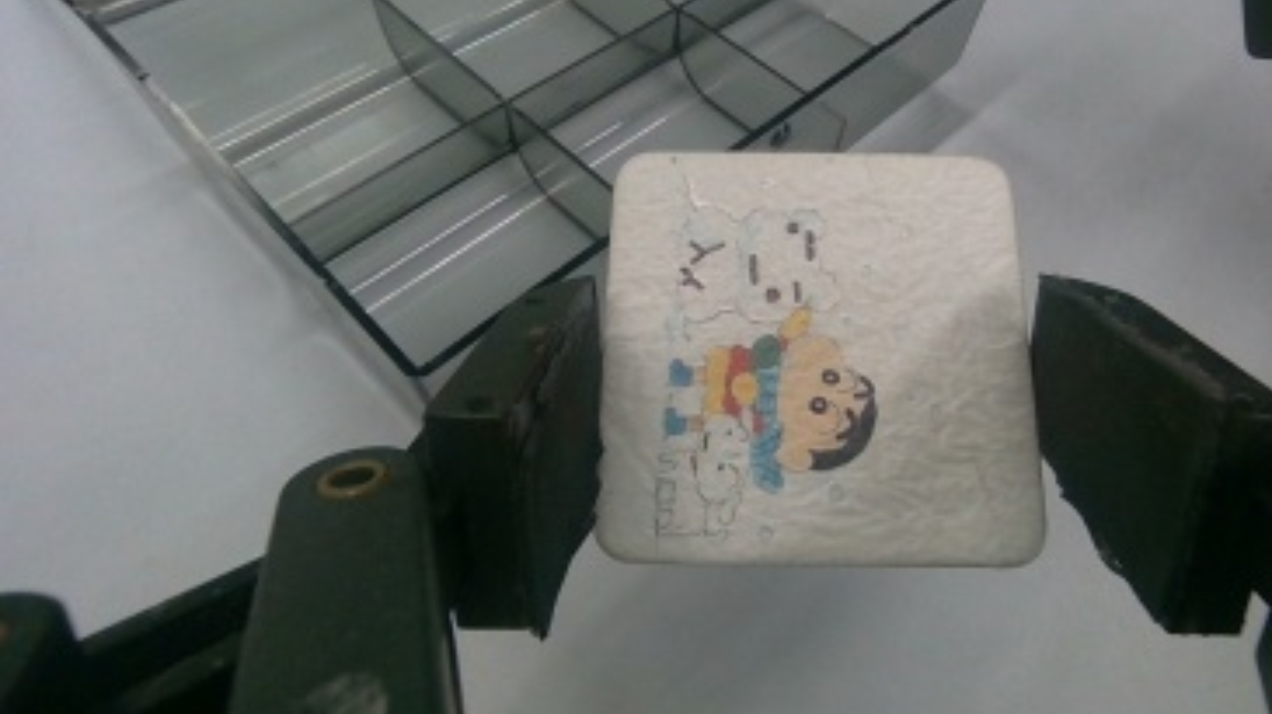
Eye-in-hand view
Prompt: how wide would u say the square white cartoon-printed card at column 817, row 416 is
A: 9 cm B: 5 cm C: 16 cm D: 3 cm
Response: B

Prompt: Estimate how far from the lens the square white cartoon-printed card at column 817, row 416 is.
A: 2 cm B: 4 cm C: 9 cm
Response: C

